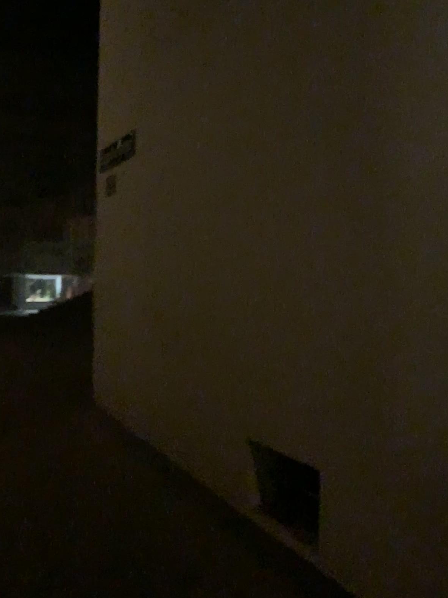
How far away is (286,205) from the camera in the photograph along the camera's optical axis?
9.97 ft

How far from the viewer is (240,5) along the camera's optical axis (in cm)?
344

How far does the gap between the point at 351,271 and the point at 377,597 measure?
1.27m

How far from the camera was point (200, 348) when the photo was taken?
12.7 ft

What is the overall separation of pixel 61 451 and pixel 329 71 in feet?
11.2

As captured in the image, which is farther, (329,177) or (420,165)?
(329,177)

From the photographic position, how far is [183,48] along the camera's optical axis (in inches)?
163

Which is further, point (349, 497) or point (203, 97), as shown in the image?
point (203, 97)

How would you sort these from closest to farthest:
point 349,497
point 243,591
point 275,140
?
point 349,497 < point 243,591 < point 275,140

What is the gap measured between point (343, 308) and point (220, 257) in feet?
3.80

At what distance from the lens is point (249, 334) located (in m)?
3.36

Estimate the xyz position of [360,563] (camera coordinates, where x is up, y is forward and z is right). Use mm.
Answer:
(-1052, 2534, 545)

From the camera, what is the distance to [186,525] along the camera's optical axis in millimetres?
3503

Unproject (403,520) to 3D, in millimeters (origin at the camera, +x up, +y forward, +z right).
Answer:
(-813, 2336, 662)

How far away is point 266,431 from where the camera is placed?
10.6 feet

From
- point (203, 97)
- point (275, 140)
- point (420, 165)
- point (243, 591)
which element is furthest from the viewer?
point (203, 97)

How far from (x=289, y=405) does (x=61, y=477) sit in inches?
76.8

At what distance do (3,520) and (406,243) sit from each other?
270 cm

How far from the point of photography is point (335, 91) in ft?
8.81

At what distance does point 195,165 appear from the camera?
3975 millimetres

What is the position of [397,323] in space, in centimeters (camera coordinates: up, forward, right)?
(-9, 237, 66)

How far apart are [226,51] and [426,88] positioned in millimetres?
1713

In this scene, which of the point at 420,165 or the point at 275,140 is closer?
the point at 420,165
